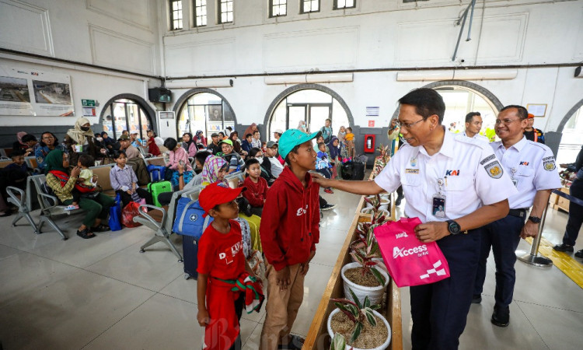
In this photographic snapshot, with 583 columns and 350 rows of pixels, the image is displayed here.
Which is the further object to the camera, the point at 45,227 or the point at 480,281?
the point at 45,227

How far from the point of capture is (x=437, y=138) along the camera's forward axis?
1278mm

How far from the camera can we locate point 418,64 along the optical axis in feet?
29.4

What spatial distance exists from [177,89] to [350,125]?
8301 mm

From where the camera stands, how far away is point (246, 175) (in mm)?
4273

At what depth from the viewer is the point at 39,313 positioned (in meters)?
2.42

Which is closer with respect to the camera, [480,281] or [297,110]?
[480,281]

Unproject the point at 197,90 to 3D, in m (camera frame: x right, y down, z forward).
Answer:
(-4.40, -3.93, 11.95)

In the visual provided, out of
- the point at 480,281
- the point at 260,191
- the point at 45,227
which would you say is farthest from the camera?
the point at 45,227

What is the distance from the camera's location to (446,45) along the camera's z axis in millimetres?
8586

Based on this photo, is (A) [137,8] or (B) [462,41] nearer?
(B) [462,41]

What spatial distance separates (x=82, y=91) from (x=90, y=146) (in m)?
4.33

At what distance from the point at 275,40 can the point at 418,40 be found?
209 inches

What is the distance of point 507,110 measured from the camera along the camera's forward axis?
7.01 feet

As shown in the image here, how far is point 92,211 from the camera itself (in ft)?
13.1

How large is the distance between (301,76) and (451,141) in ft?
31.6

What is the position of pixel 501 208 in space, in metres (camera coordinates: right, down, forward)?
(0.97, 0.16, 1.18)

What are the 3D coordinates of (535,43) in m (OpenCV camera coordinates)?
(7.56, -4.07, 7.96)

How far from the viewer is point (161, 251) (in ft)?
11.7

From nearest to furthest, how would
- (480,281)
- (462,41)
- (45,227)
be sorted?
(480,281)
(45,227)
(462,41)

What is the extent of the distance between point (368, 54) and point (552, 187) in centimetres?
867

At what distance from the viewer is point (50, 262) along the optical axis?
3258 mm

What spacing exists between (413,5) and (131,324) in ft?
36.2
